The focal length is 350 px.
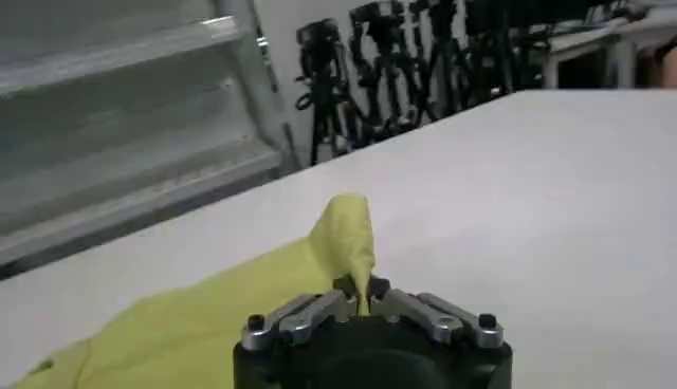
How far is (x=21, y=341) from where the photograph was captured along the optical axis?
0.33 metres

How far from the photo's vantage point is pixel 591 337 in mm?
196

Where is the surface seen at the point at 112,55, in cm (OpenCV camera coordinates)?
(-55.6, -35.2, 84.8)

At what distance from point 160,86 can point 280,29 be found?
23.30 inches

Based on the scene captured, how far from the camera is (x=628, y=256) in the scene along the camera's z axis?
247mm

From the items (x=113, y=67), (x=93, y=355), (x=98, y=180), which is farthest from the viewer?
(x=98, y=180)

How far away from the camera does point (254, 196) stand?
55.6cm

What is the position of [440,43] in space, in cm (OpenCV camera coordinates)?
(39.5, -60.7, 135.8)

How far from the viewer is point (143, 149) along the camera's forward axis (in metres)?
1.24

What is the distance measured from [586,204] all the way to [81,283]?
55.4 cm

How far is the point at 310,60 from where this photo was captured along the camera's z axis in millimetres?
1189

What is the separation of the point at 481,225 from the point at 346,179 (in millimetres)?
241

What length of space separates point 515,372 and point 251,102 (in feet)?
4.08

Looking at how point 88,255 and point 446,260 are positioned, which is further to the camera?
point 88,255

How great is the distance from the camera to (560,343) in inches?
7.81

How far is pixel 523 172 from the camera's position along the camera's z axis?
0.41 metres

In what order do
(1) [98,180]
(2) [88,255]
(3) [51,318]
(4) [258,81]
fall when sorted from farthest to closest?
1. (1) [98,180]
2. (4) [258,81]
3. (2) [88,255]
4. (3) [51,318]

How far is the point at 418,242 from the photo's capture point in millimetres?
329

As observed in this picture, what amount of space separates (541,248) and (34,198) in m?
1.46

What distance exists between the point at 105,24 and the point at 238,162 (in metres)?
0.66

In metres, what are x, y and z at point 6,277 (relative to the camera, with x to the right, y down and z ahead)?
(-1.073, 0.253, 1.121)

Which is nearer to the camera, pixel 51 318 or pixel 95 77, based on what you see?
pixel 51 318

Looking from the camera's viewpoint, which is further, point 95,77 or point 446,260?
point 95,77
